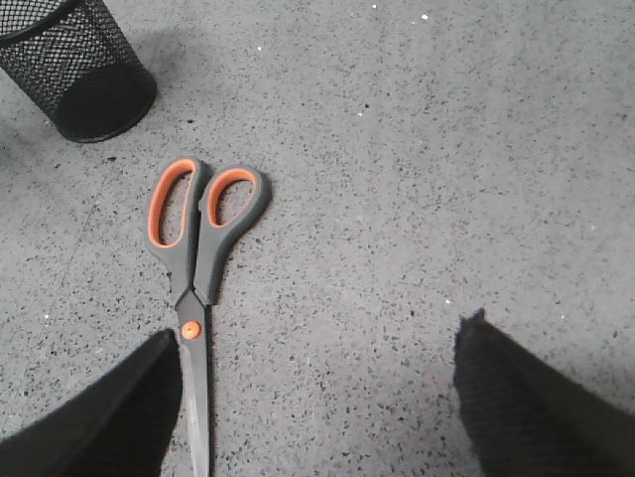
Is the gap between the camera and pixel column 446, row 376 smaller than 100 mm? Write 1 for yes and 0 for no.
0
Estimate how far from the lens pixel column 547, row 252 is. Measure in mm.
around 259 mm
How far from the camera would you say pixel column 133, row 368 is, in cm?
around 9.2 cm
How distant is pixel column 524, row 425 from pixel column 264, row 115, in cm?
around 30.2 cm
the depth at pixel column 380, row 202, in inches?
around 11.6 in
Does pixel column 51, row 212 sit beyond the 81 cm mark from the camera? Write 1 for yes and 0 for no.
0
